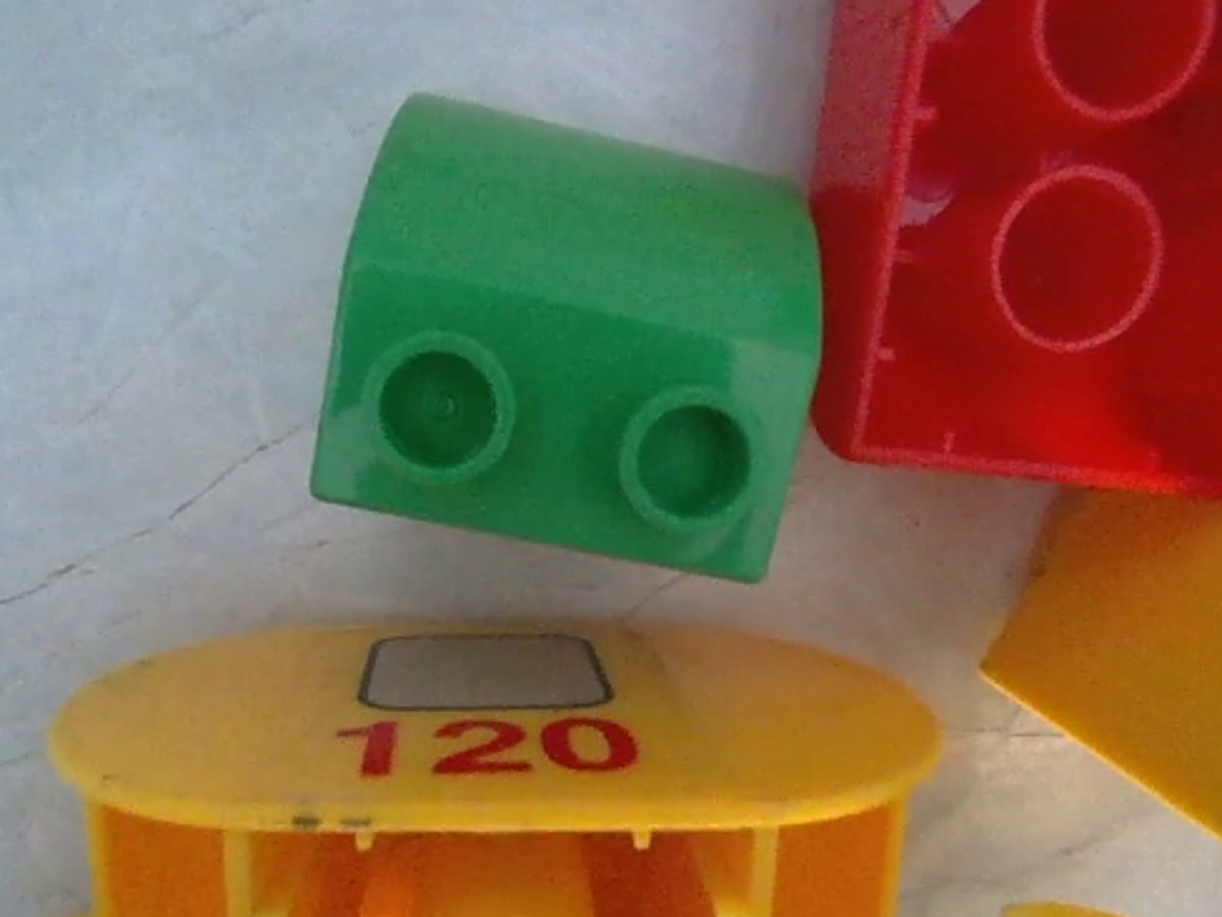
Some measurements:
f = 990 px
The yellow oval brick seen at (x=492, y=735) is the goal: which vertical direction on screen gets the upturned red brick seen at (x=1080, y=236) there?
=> Down
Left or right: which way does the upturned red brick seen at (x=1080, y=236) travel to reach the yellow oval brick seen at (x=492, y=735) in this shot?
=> Left
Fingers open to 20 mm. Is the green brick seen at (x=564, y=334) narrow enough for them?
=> No
